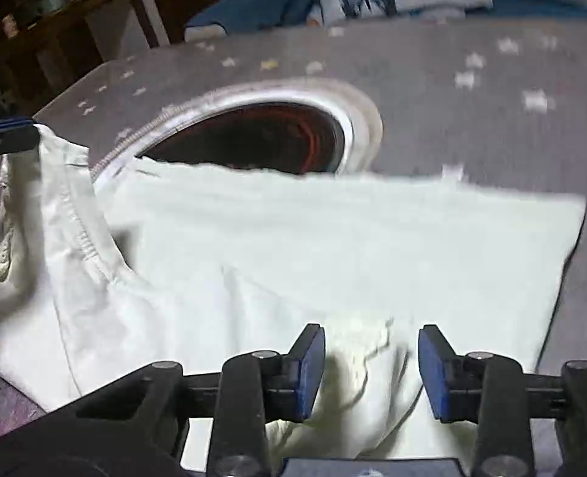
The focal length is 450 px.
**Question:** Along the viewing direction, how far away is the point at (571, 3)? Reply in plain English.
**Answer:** The photo places the point at (571, 3) at a depth of 126.6 centimeters.

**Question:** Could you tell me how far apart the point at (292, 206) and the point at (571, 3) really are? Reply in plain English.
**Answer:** The vector from the point at (292, 206) to the point at (571, 3) has a length of 162.1 centimeters.

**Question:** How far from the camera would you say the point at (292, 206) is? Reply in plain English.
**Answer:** The point at (292, 206) sits 29.8 centimeters from the camera.

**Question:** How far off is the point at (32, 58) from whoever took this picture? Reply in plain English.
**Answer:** The depth at the point at (32, 58) is 375.7 centimeters.

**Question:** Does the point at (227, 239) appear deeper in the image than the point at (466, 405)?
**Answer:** yep

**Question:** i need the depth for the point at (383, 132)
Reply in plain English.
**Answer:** The distance between the camera and the point at (383, 132) comes out to 33.6 centimeters.

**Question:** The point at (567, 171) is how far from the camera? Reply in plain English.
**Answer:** The photo places the point at (567, 171) at a depth of 24.7 centimeters.

